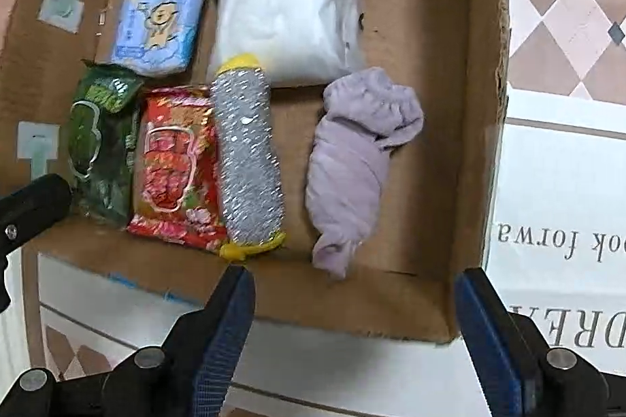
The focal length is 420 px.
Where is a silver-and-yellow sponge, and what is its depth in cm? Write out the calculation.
Position in the image: (248, 154)
Edge pixels: (218, 159), (277, 155)
Size in the image = sqrt((277 - 218)^2 + (159 - 155)^2) = 59 px
True size: about 3.4 cm
Depth = focal length * true size / size in the image = 420 * 3.4 / 59 = 24.2 cm
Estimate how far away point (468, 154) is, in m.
0.223
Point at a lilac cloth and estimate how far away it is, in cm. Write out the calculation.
Position in the image: (356, 148)
Edge pixels: (315, 230), (388, 76)
Size in the image = sqrt((388 - 315)^2 + (230 - 76)^2) = 170 px
True size: about 9.6 cm
Depth = focal length * true size / size in the image = 420 * 9.6 / 170 = 23.7 cm
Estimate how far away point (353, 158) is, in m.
0.230
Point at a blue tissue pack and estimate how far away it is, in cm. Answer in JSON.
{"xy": [162, 15], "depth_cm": 27.2}
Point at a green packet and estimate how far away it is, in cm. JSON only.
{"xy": [102, 141], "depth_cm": 26.4}
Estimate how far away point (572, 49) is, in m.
0.256
